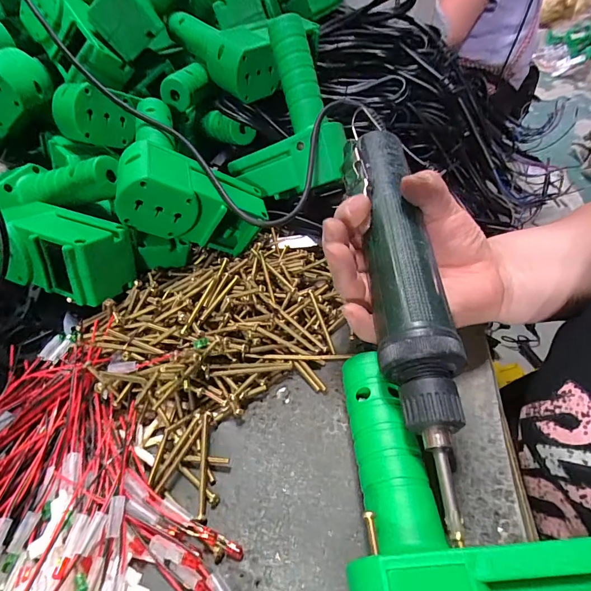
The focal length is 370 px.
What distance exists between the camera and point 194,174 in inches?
11.66

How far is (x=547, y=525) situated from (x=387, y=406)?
106 millimetres

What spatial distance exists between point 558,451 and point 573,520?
0.101 ft

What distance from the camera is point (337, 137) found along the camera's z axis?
13.28 inches

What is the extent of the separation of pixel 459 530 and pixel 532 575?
27 millimetres

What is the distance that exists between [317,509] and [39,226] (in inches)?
10.40

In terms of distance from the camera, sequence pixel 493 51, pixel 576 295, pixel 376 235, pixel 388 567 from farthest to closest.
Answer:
pixel 493 51, pixel 576 295, pixel 376 235, pixel 388 567

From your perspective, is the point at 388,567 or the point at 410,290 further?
the point at 410,290

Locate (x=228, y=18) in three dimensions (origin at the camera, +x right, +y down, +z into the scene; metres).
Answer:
(-0.072, -0.297, 0.398)

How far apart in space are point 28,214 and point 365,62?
0.399 metres

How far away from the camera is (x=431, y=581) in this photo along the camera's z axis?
138 mm

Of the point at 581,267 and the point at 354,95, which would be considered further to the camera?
the point at 354,95

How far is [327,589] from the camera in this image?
17.9 cm

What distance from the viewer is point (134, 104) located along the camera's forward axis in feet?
1.179

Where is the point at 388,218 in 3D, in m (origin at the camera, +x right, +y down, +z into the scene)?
(0.056, -0.046, 0.224)

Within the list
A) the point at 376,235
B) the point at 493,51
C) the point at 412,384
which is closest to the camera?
the point at 412,384

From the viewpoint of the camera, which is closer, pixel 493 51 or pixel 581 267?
pixel 581 267

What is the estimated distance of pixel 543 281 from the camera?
0.846 ft

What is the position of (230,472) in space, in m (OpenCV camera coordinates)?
(-0.038, 0.105, 0.221)

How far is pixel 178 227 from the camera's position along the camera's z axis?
298 millimetres

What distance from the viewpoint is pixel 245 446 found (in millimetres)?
230

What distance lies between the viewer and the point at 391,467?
6.88 inches

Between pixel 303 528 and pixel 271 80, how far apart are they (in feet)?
1.267
